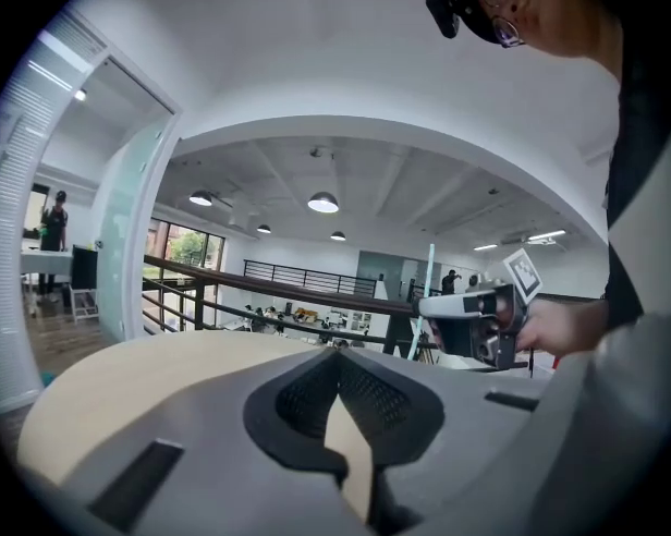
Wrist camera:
- Say whether pixel (204, 262) is located less than 1000 centimetres from the camera that shot this.
- Yes.
- distance camera pixel (266, 305)
Roughly is fine.
- 743 centimetres.
- Find the real distance, not the image one, between pixel (204, 262) and pixel (253, 134). Roughly is fine.
- 589 centimetres.
- Could you estimate how far pixel (253, 134) is from the camera? Roughly is fine.
- 107 centimetres.
- Say the depth of pixel (373, 288). Roughly is fine.
- 671 centimetres.
